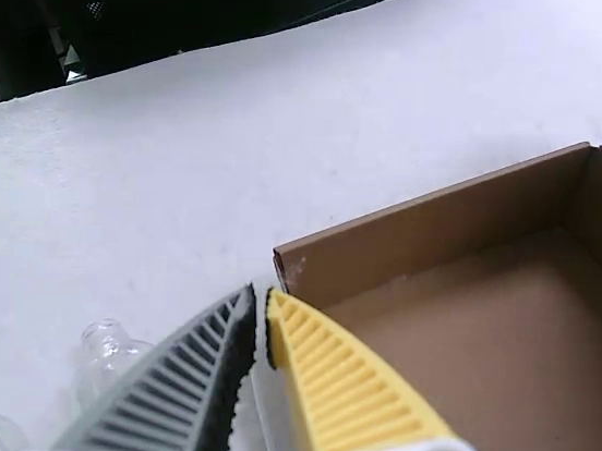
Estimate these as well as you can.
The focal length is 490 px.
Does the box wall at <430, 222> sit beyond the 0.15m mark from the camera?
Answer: yes
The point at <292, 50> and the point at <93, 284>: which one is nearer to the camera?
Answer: the point at <93, 284>
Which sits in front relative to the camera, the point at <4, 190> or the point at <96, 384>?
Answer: the point at <96, 384>
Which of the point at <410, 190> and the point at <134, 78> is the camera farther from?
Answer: the point at <134, 78>
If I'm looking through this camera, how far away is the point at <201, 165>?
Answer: approx. 0.323m
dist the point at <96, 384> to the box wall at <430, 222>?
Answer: approx. 0.168m
